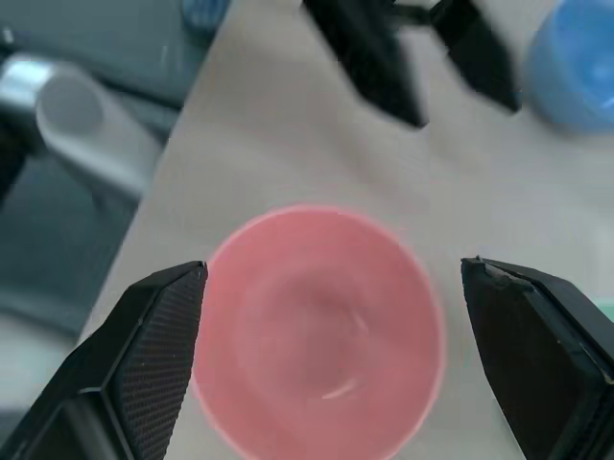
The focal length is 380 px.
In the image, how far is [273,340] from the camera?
23.6 cm

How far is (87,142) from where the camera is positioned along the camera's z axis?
0.404 m

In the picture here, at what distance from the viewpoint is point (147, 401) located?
0.065 meters

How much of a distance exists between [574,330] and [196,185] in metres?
0.232

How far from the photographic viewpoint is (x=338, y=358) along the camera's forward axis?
0.794ft

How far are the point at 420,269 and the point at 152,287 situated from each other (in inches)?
6.83

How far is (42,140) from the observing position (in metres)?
0.369

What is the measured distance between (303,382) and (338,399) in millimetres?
23

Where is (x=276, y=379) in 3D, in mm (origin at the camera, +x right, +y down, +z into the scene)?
(-15, 91, 230)

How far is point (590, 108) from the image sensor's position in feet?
0.998

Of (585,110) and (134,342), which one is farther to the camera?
(585,110)

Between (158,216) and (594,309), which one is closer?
(594,309)

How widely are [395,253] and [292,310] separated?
0.245ft

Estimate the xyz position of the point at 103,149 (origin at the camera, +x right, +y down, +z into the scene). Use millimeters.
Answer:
(-222, -89, 422)

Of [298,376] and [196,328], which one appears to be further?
[298,376]

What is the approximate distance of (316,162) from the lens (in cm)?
27.7

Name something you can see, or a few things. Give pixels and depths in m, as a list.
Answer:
- pink bowl [321, 331]: 0.244 m

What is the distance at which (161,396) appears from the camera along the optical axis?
0.071 metres
